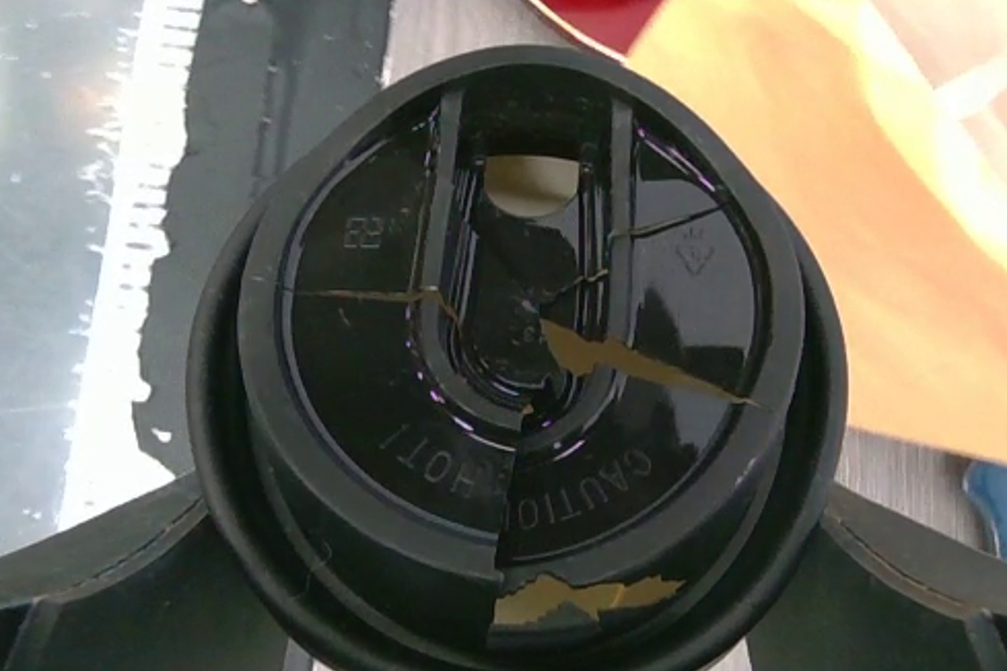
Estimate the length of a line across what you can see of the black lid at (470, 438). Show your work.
Real span ≈ 7.8 cm
Opposite edges: (270, 603), (766, 196)
Span in pixels = √((766 - 270)² + (603 - 196)²) = 642 px
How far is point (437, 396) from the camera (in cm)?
9.1
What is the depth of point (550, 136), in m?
0.114
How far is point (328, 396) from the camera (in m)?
0.090
